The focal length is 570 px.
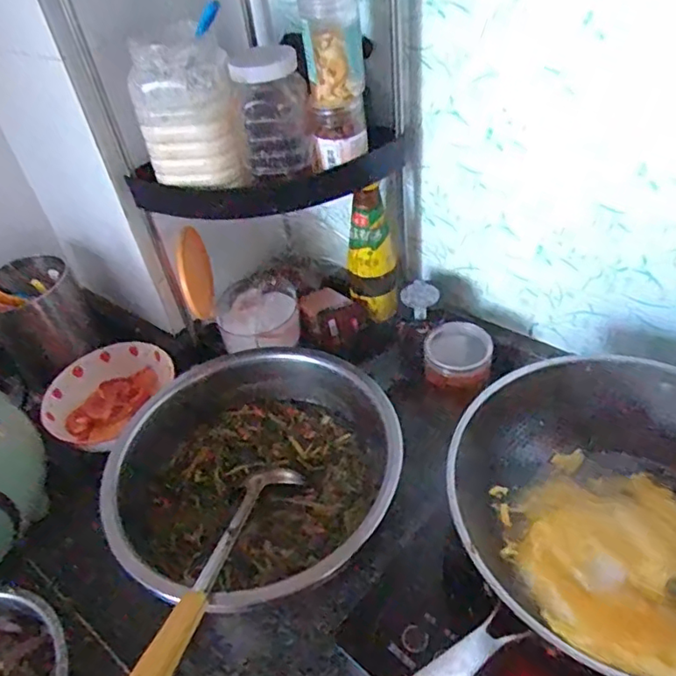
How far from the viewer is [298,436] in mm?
719

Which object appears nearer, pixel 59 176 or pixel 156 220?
pixel 156 220

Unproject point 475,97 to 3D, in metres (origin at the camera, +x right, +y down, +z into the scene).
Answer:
(0.153, -0.268, 0.636)

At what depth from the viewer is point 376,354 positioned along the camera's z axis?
835 mm

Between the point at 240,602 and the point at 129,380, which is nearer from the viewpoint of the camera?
the point at 240,602

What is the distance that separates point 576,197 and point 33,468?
725mm

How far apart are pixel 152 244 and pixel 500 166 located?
0.48 metres

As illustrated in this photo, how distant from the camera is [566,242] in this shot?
667 millimetres

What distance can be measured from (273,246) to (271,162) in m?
0.28

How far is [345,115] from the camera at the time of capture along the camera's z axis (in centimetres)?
62.6

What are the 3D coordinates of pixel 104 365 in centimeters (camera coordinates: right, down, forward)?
(-36.2, 4.3, 88.4)

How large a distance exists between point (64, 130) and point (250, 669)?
33.31 inches

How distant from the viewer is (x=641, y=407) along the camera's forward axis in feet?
1.92

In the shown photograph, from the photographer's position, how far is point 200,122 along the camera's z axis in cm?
61.6

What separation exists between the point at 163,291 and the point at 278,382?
264 millimetres

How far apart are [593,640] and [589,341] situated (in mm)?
383

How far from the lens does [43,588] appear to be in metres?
0.70

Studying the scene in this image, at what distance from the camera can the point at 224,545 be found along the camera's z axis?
55.7cm

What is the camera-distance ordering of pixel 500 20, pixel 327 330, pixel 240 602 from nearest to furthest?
pixel 240 602
pixel 500 20
pixel 327 330

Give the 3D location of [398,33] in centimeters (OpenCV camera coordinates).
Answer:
(6.7, -33.5, 62.7)

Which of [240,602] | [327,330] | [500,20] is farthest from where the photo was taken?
[327,330]

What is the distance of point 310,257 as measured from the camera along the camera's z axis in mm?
965
